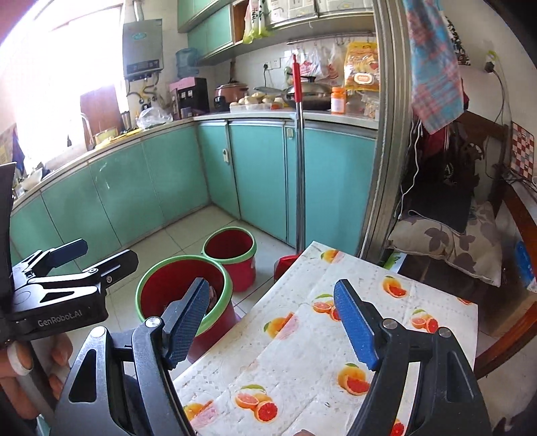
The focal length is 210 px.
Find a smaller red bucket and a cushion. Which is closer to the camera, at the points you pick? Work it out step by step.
Smaller red bucket: at (232, 247), depth ≈ 106.9 cm
Cushion: at (429, 239), depth ≈ 55.3 cm
Comparison: 55.3 < 106.9
Closer: cushion
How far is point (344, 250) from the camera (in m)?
0.933
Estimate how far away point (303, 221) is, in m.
0.815
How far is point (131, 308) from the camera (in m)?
0.908
